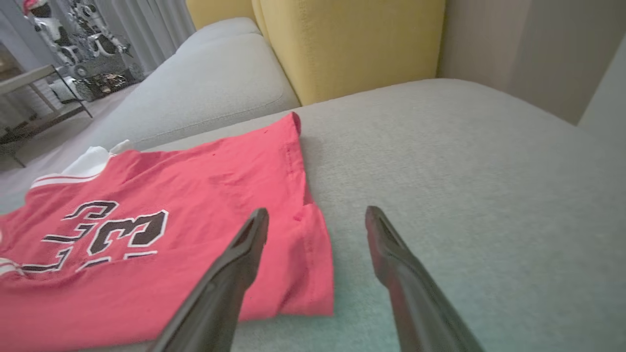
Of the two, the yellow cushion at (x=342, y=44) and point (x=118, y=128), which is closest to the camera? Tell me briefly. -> The yellow cushion at (x=342, y=44) is nearer.
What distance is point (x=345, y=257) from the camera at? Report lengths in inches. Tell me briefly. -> About 7.0 in.
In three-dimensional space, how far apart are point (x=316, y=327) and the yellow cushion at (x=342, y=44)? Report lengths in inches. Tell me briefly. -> 19.0 in or so.
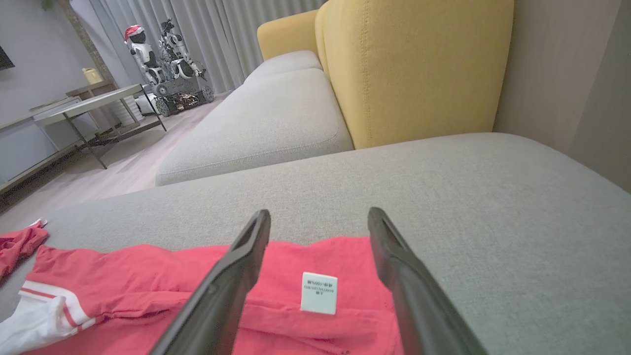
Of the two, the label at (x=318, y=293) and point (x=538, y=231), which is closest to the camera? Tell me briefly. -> The label at (x=318, y=293) is nearer.
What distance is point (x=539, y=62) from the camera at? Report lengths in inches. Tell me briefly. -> About 16.2 in.
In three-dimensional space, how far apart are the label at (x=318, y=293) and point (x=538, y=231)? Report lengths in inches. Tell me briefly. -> 8.9 in or so.
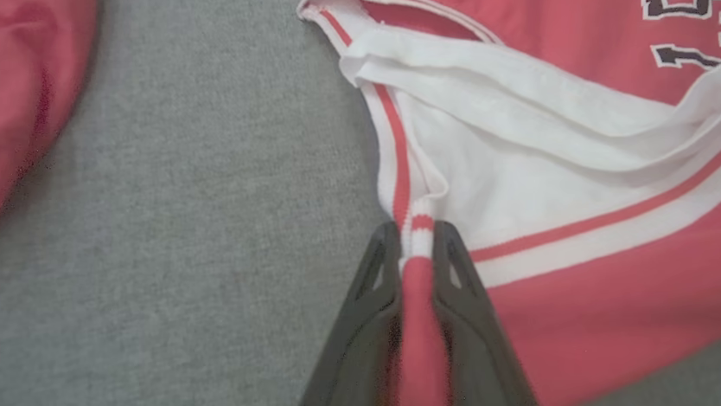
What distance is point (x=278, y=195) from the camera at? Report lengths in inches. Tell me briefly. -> About 5.8 in.
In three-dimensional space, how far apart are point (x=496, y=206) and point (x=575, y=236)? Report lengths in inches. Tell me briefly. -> 1.1 in or so.
